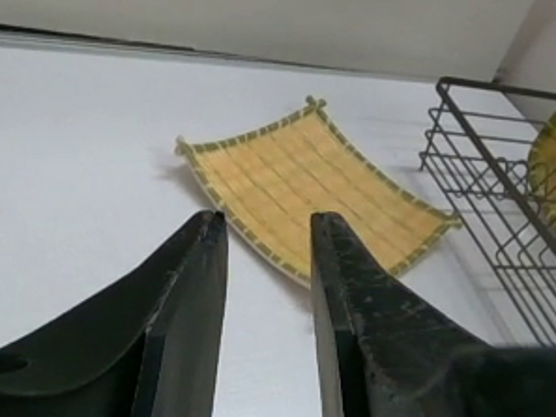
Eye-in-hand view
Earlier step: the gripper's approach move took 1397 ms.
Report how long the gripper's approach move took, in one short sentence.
The approach move took 1397 ms.
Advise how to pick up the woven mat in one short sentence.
Grip it gently by a raised corner or edge so that the woven surface isn't crushed.
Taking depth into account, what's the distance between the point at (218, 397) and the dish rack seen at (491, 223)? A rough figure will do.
That's roughly 41 centimeters.
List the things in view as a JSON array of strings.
["woven mat", "wire rack", "yellowish object in the rack", "white surface", "black gripper fingers"]
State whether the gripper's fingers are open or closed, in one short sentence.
The gripper's fingers are open.
